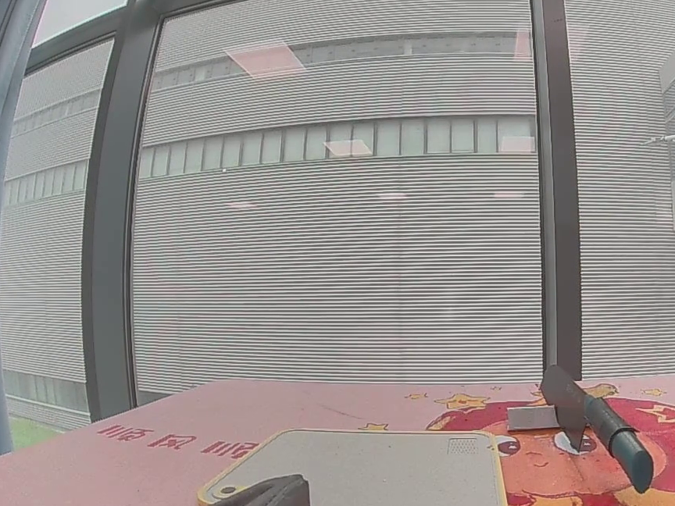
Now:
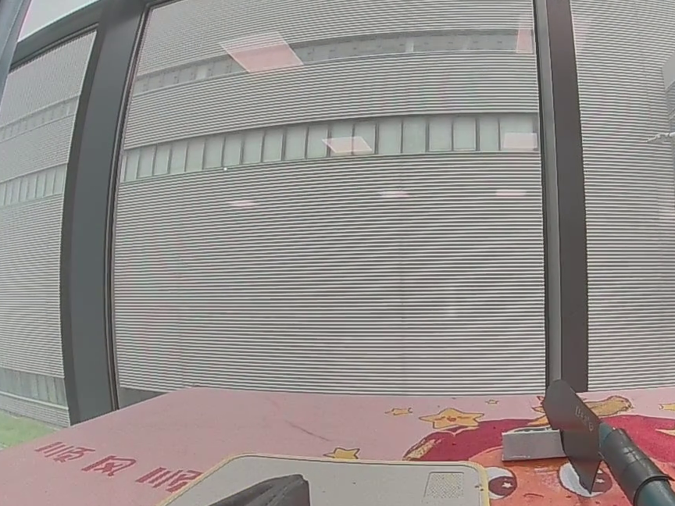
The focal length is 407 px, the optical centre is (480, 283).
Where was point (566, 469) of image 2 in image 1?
[559, 436]
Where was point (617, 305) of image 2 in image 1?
[613, 304]
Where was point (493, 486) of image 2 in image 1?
[501, 447]
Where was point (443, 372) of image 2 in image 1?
[448, 365]
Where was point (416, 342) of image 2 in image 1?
[423, 338]
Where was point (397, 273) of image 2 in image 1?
[406, 274]
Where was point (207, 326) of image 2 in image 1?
[226, 324]
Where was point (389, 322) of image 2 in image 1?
[398, 319]
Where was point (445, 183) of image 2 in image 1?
[450, 191]
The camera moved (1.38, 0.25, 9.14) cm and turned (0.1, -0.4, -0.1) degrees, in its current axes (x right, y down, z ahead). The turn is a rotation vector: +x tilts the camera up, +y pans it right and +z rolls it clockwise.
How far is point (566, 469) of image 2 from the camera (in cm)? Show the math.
Same point in image 1: (559, 436)
Lens distortion: too large to triangulate
Depth by eye: about 35.9 cm
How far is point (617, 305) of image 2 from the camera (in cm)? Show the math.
Same point in image 1: (613, 304)
Lens distortion: small
Without the rotation = (613, 304) rotated by (-0.1, 0.4, 0.1) degrees = (616, 305)
Shift in x = 616 - 617 = -1 px, too small to triangulate
Depth by eye: about 101.2 cm
